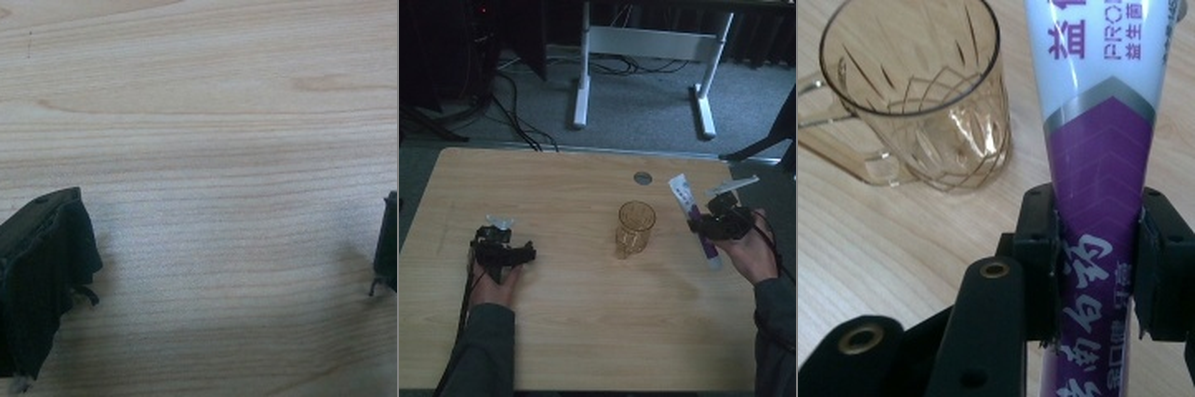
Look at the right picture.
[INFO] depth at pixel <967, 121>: 16.8 centimetres
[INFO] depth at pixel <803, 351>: 22.2 centimetres
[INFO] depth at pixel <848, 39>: 17.9 centimetres
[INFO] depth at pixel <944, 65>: 22.8 centimetres
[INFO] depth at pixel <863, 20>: 18.3 centimetres
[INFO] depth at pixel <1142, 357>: 19.4 centimetres
